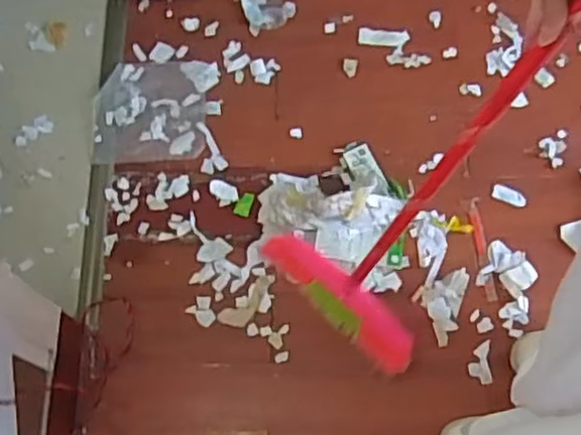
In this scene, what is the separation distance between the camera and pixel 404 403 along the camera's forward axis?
1.26m

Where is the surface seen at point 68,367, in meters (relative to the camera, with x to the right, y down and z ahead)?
(-0.391, 0.268, 1.219)

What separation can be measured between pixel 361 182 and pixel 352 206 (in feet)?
0.17

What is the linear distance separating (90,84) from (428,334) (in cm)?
87.3

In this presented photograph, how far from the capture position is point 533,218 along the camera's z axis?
1372mm

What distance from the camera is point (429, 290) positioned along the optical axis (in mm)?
1330

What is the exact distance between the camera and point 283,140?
145.7cm

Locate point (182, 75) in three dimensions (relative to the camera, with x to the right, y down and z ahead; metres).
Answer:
(-0.223, -0.287, 1.500)

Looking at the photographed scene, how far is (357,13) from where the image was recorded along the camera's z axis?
155.3cm

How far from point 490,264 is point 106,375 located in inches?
29.73

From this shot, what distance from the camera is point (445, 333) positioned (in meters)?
1.30

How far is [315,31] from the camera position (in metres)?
1.53

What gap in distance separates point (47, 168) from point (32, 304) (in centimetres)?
41.7

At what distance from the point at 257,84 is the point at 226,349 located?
561mm

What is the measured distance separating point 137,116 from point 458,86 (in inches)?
26.20

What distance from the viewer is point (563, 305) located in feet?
2.67

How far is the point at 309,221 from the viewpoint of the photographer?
135.8cm

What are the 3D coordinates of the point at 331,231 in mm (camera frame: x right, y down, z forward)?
(80, 32, 1352)
